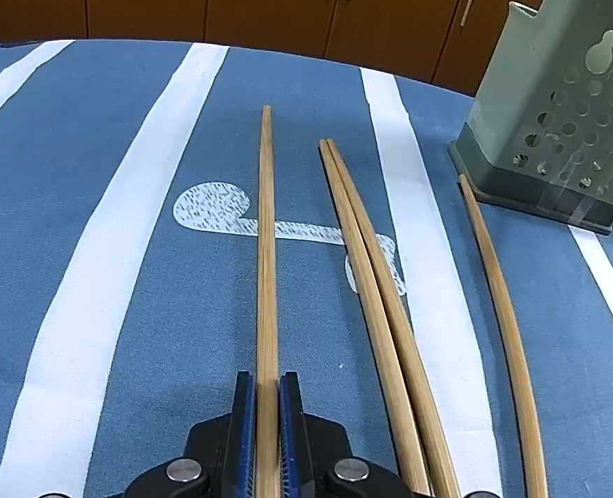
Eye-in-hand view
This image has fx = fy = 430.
Operator: Depth comparison between the spot at pixel (x=175, y=44) and the spot at pixel (x=351, y=370): which is farther?
Options: the spot at pixel (x=351, y=370) | the spot at pixel (x=175, y=44)
Robot: the spot at pixel (x=175, y=44)
Operator: Depth comparison between the spot at pixel (x=350, y=386) and the spot at pixel (x=565, y=187): which is farther?
Options: the spot at pixel (x=350, y=386) | the spot at pixel (x=565, y=187)
Robot: the spot at pixel (x=565, y=187)
Operator: Depth comparison between the spot at pixel (x=35, y=53) and the spot at pixel (x=224, y=0): which is farther?
Options: the spot at pixel (x=35, y=53) | the spot at pixel (x=224, y=0)
Robot: the spot at pixel (x=224, y=0)
Operator: Camera distance of the spot at pixel (x=37, y=106)?
Options: 21cm | 45cm | 98cm
Robot: 21cm
Operator: Work out how far the spot at pixel (x=350, y=386) is from the spot at pixel (x=37, y=106).
Options: 15cm | 23cm
Robot: 23cm
